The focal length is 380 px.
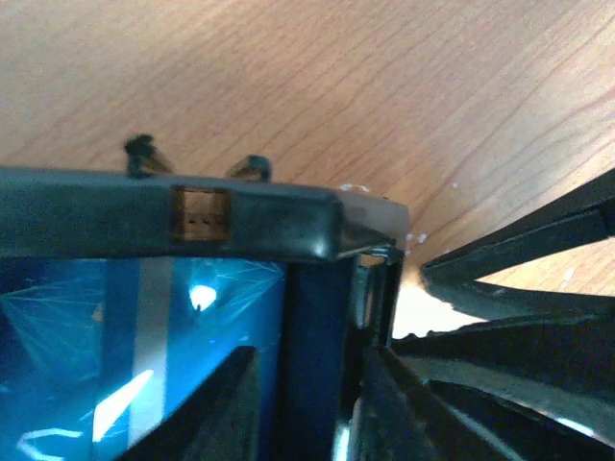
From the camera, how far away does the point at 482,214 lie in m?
0.15

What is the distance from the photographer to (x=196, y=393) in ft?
0.22

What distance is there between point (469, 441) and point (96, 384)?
9.1 cm

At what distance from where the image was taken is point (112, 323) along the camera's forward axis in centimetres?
9.8

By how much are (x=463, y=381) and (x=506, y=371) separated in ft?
0.06

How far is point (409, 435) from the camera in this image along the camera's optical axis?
0.201 feet

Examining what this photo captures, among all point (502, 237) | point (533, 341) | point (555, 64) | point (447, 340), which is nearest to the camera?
point (533, 341)

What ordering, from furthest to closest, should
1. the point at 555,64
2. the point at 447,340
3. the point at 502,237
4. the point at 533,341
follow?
the point at 555,64 → the point at 502,237 → the point at 447,340 → the point at 533,341

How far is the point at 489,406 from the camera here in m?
0.10

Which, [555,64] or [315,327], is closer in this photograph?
[315,327]

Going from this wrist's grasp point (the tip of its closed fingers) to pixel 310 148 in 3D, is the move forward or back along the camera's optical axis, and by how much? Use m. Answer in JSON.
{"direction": "forward", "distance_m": 0.031}

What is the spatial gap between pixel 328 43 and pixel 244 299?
87 mm

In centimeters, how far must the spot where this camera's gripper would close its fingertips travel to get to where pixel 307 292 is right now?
1.9

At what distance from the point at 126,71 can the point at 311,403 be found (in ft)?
0.35

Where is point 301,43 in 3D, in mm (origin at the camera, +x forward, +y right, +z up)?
(121, -1, 61)

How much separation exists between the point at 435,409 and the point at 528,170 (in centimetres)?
12.6

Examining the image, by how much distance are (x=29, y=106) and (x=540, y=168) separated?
18.1 centimetres

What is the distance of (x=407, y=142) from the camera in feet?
0.45

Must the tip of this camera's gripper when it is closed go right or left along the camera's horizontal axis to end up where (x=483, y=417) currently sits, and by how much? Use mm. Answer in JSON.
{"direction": "right", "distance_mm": 46}

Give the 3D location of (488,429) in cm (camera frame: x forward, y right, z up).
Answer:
(9.6, 4.8, -5.1)

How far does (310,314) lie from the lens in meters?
0.10

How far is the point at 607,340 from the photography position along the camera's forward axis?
0.205ft

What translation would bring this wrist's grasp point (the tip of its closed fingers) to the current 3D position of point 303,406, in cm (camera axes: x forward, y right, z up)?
(0.2, -0.2, -1.1)

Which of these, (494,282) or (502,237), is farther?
(494,282)

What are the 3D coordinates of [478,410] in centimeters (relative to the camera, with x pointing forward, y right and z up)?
(10.0, 4.7, -4.8)

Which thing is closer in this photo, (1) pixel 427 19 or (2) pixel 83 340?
(2) pixel 83 340

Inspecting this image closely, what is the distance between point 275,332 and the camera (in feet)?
0.35
